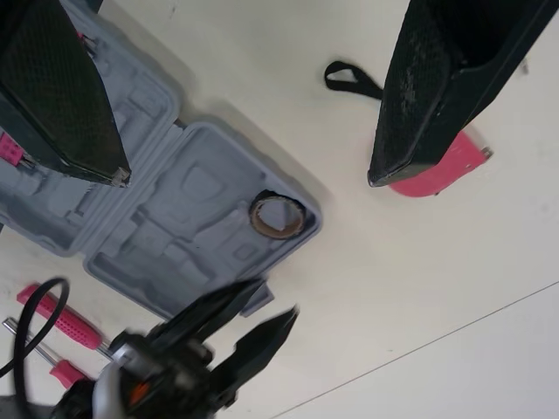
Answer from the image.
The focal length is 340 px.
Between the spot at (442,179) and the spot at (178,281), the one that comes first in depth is the spot at (442,179).
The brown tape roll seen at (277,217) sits 10 inches from the camera.
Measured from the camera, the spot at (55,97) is 3 inches away.
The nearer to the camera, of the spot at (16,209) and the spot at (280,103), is the spot at (280,103).
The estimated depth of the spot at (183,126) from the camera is 9 inches.
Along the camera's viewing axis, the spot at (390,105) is 3 inches out.
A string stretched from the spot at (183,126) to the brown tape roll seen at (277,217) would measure 4 inches.
